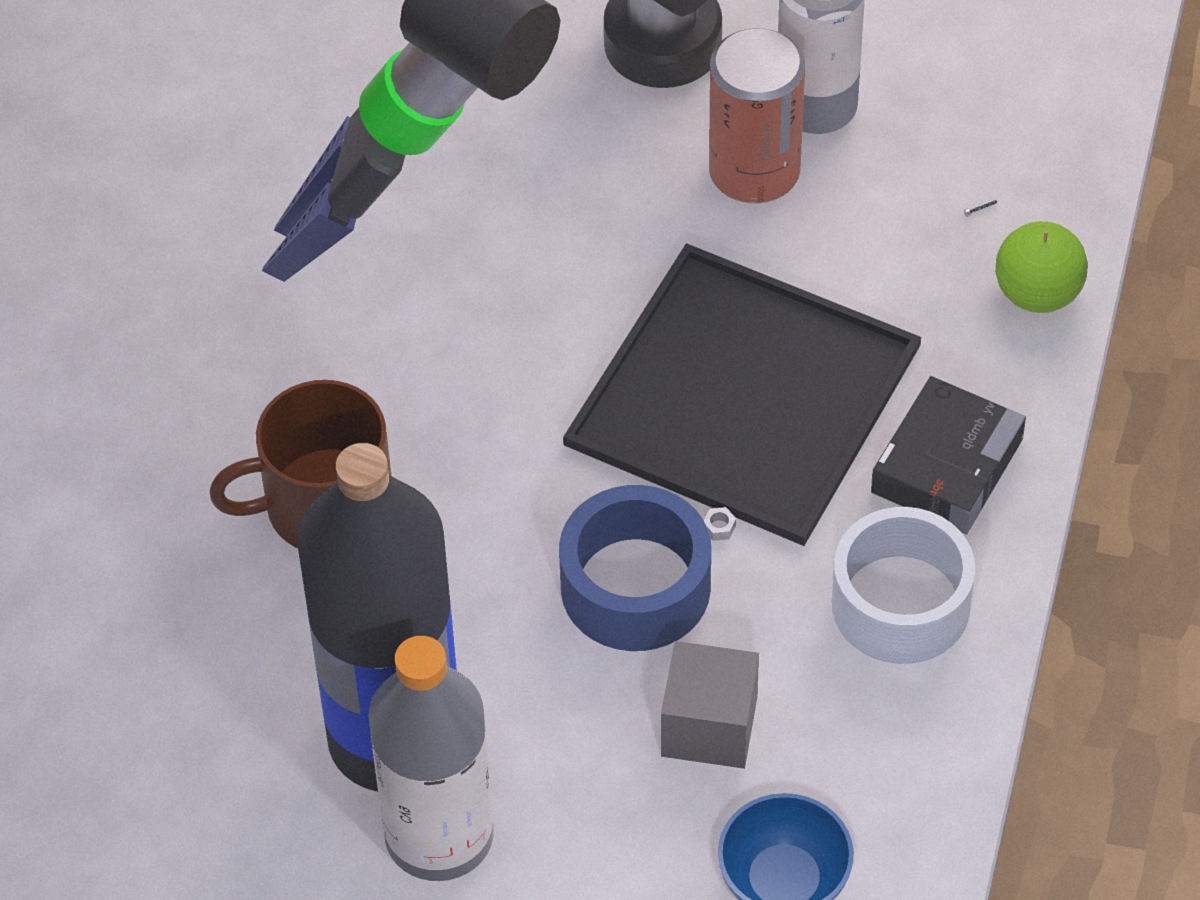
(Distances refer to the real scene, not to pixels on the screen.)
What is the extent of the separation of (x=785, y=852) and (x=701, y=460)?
306 mm

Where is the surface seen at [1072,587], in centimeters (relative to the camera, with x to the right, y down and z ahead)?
(40.7, 11.9, 319.9)

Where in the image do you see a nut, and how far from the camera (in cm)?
(720,516), 249.7 cm

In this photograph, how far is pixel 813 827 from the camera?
2.350 metres

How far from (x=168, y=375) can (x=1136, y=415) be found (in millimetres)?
1061

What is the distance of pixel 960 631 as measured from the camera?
243.9 cm

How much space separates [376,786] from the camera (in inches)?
93.77

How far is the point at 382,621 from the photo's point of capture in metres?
2.216

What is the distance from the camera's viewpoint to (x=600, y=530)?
2470 millimetres

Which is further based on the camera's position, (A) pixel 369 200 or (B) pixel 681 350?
(B) pixel 681 350

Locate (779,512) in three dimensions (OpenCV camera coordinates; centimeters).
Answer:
(12.1, 4.2, 250.1)

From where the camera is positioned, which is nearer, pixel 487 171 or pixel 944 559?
pixel 944 559

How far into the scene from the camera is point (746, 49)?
8.455ft

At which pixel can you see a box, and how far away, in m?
(948, 453), 2.494 m

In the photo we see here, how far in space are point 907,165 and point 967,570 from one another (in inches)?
15.00

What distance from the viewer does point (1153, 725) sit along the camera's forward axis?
3120mm

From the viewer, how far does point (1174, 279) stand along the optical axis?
133.27 inches

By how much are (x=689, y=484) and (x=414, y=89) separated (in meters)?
0.379
